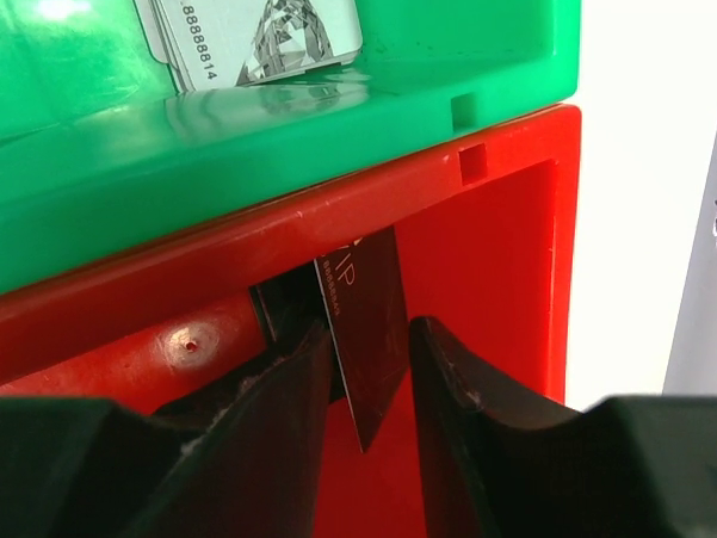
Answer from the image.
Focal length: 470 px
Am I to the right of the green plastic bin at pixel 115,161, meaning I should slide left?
yes

